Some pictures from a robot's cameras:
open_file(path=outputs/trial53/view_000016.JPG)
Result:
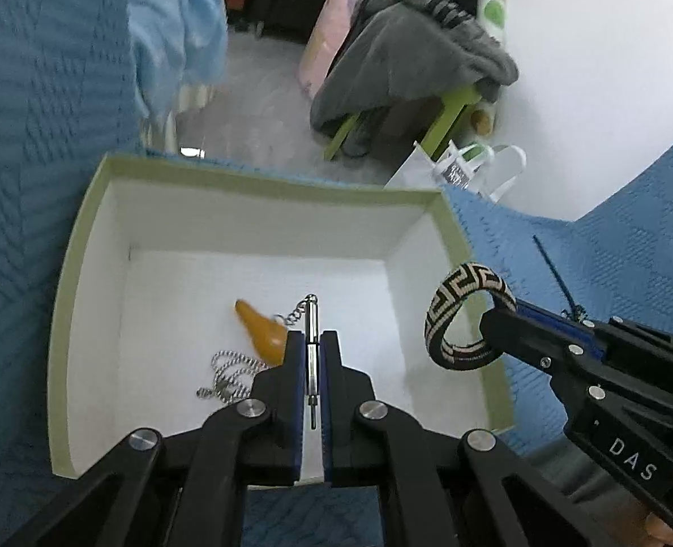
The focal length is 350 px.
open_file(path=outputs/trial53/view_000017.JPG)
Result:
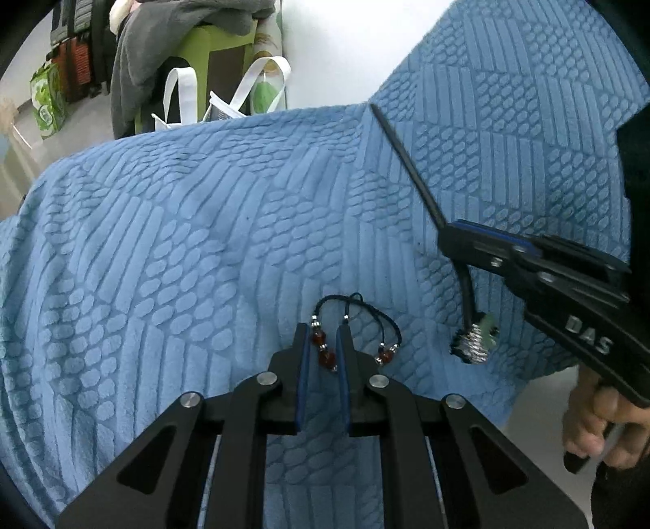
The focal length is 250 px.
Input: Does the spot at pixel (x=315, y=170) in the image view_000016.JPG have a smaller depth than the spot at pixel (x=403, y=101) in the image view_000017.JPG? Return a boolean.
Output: false
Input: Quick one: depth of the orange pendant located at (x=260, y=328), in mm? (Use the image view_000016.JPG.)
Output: ~245 millimetres
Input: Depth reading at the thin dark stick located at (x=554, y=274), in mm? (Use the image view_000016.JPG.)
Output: ~475 millimetres
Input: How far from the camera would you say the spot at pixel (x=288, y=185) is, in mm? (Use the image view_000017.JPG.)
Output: ~168 millimetres
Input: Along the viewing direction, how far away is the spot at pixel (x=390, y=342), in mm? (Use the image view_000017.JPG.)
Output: ~141 millimetres
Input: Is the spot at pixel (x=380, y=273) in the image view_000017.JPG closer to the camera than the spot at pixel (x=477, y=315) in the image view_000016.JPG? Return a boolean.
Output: true
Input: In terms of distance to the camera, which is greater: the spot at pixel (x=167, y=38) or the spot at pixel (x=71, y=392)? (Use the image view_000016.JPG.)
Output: the spot at pixel (x=167, y=38)
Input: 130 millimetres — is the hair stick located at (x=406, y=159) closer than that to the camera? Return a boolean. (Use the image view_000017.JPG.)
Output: false
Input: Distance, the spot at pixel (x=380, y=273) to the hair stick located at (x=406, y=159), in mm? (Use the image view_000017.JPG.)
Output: ~111 millimetres
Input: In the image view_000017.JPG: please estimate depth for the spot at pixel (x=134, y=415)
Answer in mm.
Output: ~75 millimetres
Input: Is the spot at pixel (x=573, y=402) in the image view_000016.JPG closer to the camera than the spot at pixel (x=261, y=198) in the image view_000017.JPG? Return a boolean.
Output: true
